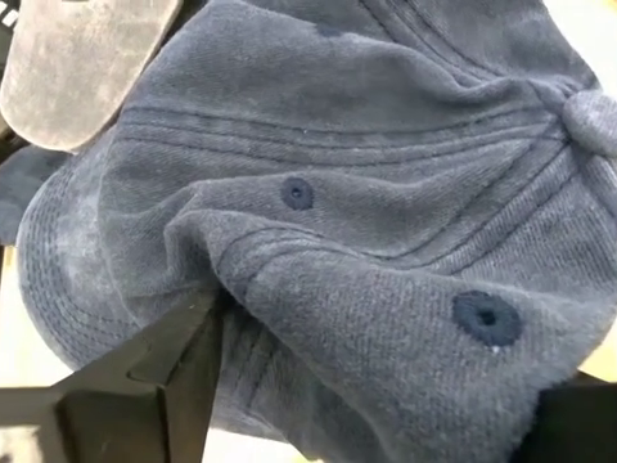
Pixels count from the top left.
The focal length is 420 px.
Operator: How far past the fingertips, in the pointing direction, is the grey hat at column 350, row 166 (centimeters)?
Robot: 2.3 centimeters
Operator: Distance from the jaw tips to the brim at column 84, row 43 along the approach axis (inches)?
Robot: 4.5 inches
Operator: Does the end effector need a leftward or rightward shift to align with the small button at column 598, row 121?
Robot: right
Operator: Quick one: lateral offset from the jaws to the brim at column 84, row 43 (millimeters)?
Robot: left by 93 millimeters
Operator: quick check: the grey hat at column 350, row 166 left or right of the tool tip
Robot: right
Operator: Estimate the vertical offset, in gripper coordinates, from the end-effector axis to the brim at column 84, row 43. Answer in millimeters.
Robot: up by 68 millimeters
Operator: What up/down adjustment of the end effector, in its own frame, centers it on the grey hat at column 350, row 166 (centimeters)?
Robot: up by 3.0 centimeters
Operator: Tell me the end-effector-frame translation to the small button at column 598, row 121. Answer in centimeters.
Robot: right by 7.6 centimeters, then up by 4.4 centimeters, then forward by 1.4 centimeters
